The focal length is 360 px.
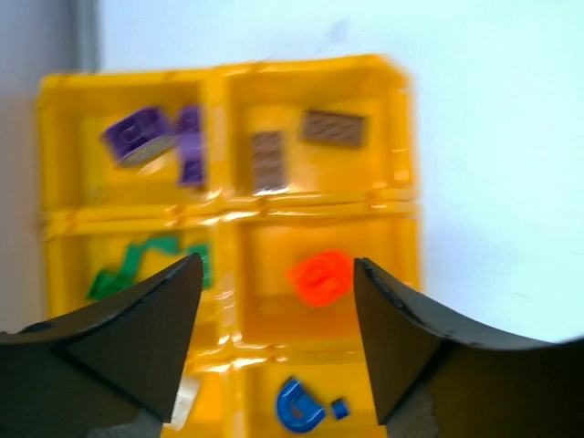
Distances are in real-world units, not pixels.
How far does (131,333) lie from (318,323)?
0.266 metres

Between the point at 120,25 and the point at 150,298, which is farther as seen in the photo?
the point at 120,25

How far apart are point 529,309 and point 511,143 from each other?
0.580ft

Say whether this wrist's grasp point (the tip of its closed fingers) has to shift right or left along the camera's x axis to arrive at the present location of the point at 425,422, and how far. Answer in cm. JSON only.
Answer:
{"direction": "right", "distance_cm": 3.4}

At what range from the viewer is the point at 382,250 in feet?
1.203

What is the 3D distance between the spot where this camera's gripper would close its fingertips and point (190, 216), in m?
0.161

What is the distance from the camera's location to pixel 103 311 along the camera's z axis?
0.086 metres

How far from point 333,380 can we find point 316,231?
0.156 meters

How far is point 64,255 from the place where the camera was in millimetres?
329

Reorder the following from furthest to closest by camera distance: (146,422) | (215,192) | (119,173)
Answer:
(119,173), (215,192), (146,422)

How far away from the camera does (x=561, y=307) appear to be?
0.375 m

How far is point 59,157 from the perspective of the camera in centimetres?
33.1

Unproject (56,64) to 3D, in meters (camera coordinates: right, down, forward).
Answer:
(-0.242, -0.162, 0.364)

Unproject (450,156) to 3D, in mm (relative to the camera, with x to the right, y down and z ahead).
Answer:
(167, -68, 373)

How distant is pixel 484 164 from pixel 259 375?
0.321 meters

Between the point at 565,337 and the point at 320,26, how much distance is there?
16.42 inches

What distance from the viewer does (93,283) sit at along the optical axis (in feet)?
1.138

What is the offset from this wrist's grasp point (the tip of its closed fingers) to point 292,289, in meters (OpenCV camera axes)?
(0.008, 0.052, 0.217)

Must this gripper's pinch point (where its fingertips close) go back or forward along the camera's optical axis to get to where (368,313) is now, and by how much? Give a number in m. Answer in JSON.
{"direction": "back", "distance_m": 0.027}

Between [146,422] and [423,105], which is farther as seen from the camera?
[423,105]

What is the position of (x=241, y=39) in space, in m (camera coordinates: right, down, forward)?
(-0.051, -0.189, 0.369)

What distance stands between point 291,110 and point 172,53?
0.139 meters

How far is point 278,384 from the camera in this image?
1.203ft

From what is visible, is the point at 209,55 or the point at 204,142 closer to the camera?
the point at 204,142

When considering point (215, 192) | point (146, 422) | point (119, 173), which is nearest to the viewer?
point (146, 422)

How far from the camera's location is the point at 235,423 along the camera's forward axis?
291 mm

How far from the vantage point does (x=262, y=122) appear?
0.364 m
